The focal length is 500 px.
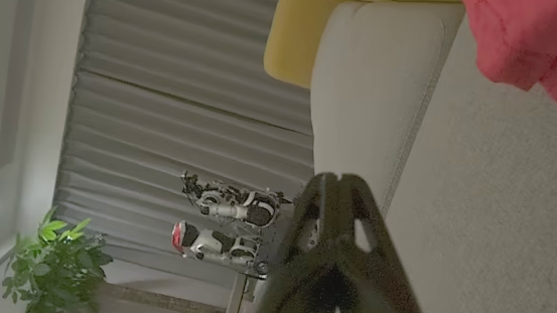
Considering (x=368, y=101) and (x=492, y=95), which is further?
(x=368, y=101)

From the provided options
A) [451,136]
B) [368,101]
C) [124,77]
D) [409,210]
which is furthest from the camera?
[124,77]

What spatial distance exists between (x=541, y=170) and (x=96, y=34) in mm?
4026

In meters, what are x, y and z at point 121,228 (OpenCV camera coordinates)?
(-1.312, 0.612, 4.380)

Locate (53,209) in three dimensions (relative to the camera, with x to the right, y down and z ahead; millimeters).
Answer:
(-1826, 436, 4296)

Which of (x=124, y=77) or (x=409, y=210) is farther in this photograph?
(x=124, y=77)

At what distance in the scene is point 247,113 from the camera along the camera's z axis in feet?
13.046

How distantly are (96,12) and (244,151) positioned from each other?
1.504 meters

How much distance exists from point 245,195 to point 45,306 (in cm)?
158.7

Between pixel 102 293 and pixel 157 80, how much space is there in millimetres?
1634

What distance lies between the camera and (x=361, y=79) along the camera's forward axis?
980 millimetres

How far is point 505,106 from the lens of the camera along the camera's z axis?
29.3cm

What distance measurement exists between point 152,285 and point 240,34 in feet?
6.798

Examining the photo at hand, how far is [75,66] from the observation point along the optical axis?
12.676ft

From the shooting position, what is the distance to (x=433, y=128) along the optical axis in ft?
1.417

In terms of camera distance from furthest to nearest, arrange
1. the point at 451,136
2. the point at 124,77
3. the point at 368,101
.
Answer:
the point at 124,77
the point at 368,101
the point at 451,136

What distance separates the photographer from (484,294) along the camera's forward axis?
0.263 m

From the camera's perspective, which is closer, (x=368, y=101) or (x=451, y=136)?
(x=451, y=136)

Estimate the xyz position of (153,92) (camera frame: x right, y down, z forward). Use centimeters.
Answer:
(-95.5, -50.1, 397.3)

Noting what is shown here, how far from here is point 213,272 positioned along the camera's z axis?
4.442 meters

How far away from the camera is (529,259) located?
0.763 feet

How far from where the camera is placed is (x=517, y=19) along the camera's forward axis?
0.681 feet

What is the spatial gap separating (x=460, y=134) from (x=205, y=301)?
3.894m
